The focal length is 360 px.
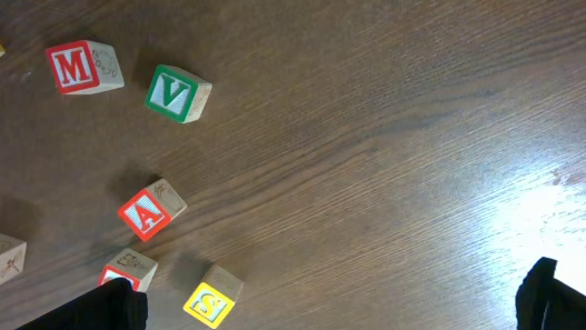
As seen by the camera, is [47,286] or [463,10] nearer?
[463,10]

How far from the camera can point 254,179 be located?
28.4 centimetres

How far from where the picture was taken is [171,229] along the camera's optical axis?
30.0cm

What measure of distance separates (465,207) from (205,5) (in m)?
0.246

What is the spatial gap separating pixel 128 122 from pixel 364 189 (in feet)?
0.619

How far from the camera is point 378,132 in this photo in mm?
268

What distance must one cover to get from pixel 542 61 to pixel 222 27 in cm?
22.9

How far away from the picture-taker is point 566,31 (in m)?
0.241

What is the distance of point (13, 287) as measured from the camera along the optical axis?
0.325 m

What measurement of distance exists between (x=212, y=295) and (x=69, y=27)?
0.737 ft

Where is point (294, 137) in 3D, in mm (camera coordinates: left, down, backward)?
(-1, -21, -275)

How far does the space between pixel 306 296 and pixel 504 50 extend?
24.3cm

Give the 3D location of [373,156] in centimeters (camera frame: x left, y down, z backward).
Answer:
(-6.1, -0.7, -27.2)

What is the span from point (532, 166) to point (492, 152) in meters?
0.033

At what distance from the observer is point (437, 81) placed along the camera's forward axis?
0.841 feet

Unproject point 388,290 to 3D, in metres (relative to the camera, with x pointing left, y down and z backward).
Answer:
(-0.080, 0.105, -0.295)

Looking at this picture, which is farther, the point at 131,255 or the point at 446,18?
the point at 131,255

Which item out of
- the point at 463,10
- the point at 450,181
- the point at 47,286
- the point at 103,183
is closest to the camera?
the point at 463,10

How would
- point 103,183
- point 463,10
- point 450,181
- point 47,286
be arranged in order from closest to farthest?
point 463,10 < point 450,181 < point 103,183 < point 47,286

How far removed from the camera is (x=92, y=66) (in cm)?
24.5

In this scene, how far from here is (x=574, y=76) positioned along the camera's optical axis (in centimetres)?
24.7

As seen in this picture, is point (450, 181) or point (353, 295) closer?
point (450, 181)

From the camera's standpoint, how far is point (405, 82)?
0.848 feet
